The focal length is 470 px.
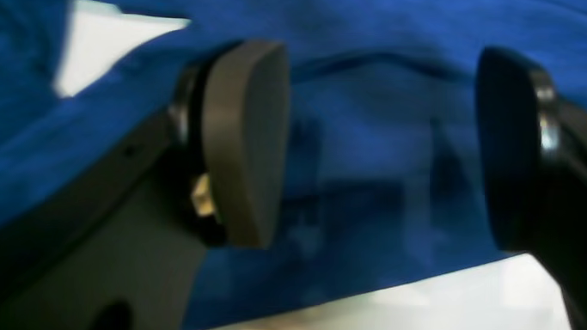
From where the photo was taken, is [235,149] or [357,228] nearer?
[235,149]

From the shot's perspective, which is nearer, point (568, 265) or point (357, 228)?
point (568, 265)

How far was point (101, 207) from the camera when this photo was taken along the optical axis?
0.072 meters

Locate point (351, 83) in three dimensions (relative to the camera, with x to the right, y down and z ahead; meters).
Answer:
(0.025, -0.035, 0.199)

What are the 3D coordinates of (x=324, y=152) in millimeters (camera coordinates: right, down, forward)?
(14, -6, 205)

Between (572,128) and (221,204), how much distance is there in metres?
0.066

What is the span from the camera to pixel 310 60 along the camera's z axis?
0.200 meters

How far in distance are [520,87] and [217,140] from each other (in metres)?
0.057

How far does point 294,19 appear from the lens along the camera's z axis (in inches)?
7.68

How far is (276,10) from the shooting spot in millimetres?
197

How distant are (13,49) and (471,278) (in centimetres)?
23.3

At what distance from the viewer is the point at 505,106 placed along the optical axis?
0.090 m

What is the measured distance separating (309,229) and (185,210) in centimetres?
13.1

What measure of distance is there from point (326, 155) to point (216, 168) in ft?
0.394

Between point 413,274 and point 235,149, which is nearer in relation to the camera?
point 235,149

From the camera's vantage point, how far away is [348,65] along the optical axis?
19.8 centimetres

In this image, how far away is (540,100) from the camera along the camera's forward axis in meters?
0.076

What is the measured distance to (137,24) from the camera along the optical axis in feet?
0.724

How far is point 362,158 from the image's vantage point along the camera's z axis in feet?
0.664

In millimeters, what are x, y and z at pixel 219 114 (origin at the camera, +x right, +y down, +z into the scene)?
(-12, -9, 86)

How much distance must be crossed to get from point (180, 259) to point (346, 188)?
0.125 metres
